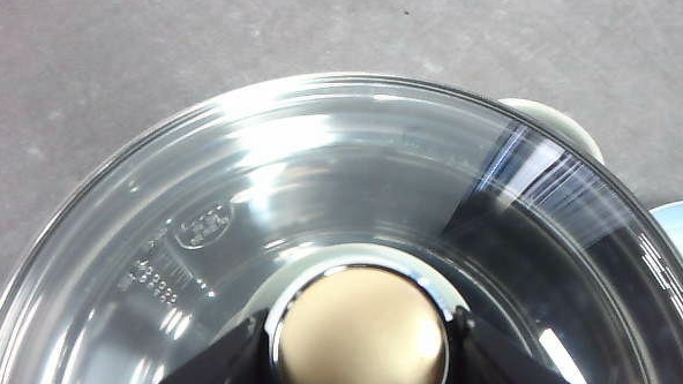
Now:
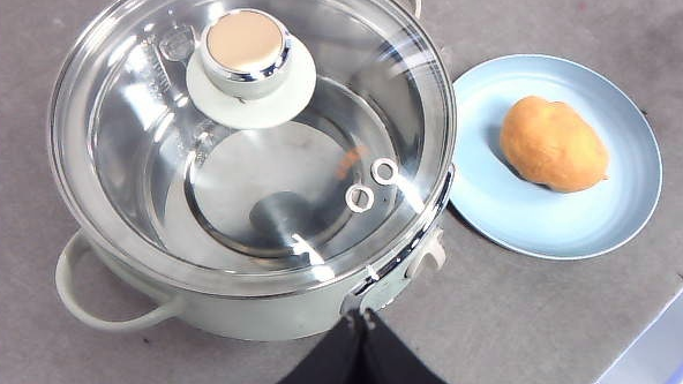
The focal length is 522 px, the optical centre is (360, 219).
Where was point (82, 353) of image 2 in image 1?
out of view
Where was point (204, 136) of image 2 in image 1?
hidden
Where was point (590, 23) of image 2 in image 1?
out of view
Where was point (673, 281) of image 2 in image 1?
out of view
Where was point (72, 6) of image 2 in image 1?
[55, 128]
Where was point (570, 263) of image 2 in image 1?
out of view
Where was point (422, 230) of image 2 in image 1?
out of view
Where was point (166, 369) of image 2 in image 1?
out of view
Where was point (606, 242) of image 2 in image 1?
out of view
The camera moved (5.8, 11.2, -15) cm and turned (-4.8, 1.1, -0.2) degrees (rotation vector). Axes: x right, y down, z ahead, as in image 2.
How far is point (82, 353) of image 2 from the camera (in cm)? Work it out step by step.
In image 1: out of view, so can't triangulate
Estimated depth ≈ 39.5 cm
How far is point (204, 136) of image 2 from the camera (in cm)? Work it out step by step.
In image 1: hidden, so can't triangulate
Estimated depth ≈ 41.2 cm
